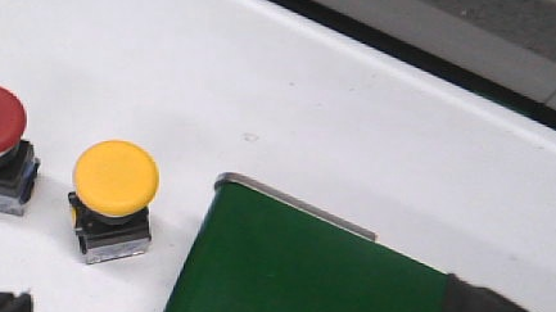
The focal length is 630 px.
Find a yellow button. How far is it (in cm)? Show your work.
Position in the image: (114, 173)
Edge pixels: (73, 178), (158, 178)
Size in pixels = 158 − 73 = 85 px
True size ≈ 3.7 cm
Depth = focal length × true size ÷ size in pixels = 630 × 3.7 ÷ 85 = 27.4 cm
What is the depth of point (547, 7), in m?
0.376
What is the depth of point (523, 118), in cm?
45.5
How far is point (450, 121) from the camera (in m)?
0.439
